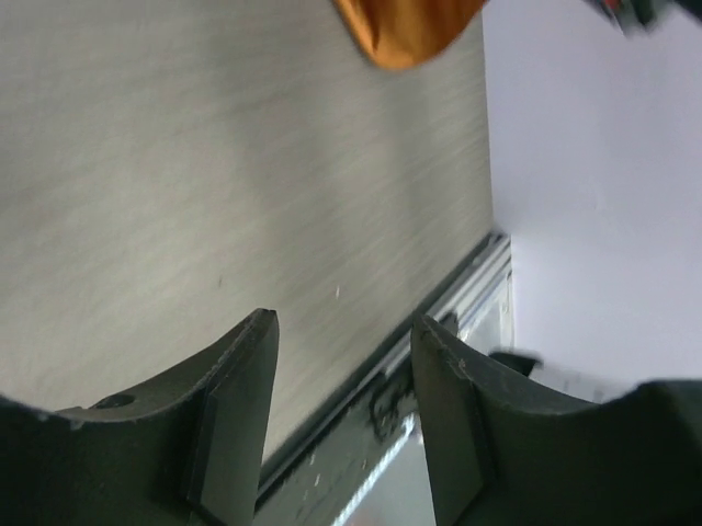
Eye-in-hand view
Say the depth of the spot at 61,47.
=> About 218 mm
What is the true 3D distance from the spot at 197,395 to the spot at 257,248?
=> About 265 mm
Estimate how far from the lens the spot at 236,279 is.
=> About 325 mm
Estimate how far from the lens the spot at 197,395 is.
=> About 77 mm
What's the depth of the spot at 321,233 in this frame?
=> About 389 mm
